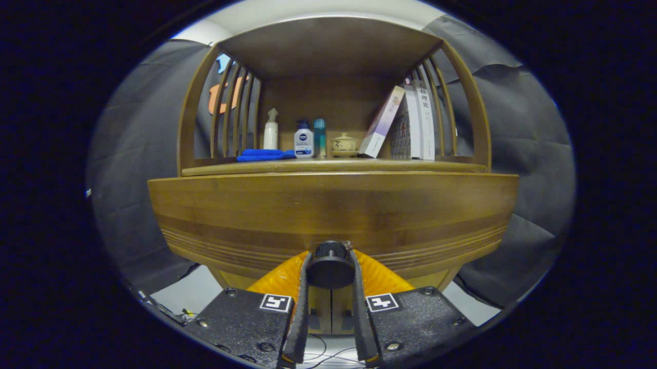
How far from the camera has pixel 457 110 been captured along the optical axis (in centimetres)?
63.2

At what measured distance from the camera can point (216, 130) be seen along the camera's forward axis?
286 millimetres

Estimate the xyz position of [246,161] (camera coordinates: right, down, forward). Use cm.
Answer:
(-22.6, -7.7, 38.6)

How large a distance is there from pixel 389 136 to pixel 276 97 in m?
0.433

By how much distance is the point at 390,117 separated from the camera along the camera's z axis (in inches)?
13.79

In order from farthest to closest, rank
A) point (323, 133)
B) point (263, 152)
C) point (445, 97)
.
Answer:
point (323, 133) → point (263, 152) → point (445, 97)

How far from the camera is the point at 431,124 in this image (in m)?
0.339

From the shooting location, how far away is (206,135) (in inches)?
30.39

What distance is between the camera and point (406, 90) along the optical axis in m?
0.334

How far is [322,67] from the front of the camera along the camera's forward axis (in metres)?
0.411

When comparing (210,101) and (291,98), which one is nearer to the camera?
(291,98)

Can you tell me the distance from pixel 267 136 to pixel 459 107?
3.231 feet

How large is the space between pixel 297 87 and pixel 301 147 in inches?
10.69

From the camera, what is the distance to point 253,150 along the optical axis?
39.8 cm

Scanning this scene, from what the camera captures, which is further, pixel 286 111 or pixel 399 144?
pixel 286 111

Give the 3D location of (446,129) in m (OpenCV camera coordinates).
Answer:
(0.280, -0.163, 0.313)

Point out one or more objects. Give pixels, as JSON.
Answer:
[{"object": "drawer", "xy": [328, 216]}]

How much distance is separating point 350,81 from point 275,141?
36.4 centimetres
